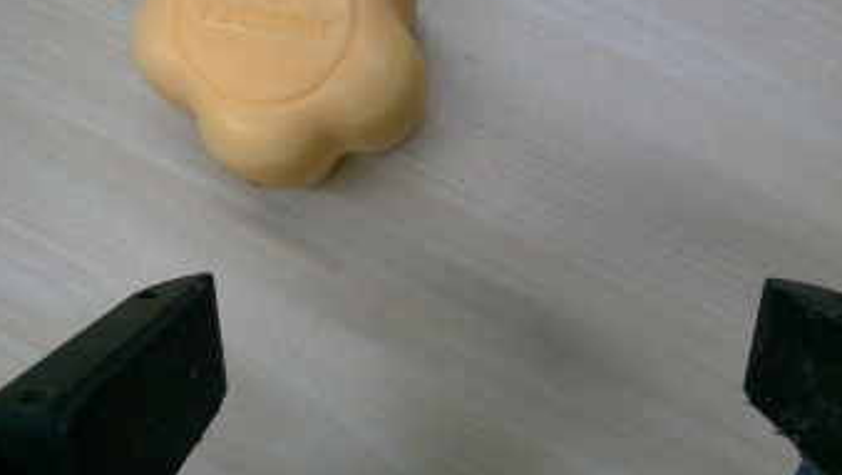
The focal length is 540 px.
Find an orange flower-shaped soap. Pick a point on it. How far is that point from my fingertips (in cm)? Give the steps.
Where the fingertips would meet: pixel (476, 289), depth ≈ 11.2 cm
Orange flower-shaped soap: pixel (281, 65), depth ≈ 10.9 cm
Forward = object depth − fingertip depth = 10.9 − 11.2 = -0.3 cm
Right of the fingertips ≈ -4.0 cm
Down from the fingertips ≈ -4.5 cm
Straight-line distance = √(forward² + right² + down²) = √((-0.3)² + (-4.0)² + (-4.5)²) = 6.0 cm
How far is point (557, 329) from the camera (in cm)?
14.0
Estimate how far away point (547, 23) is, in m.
0.141
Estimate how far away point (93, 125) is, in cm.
14.8
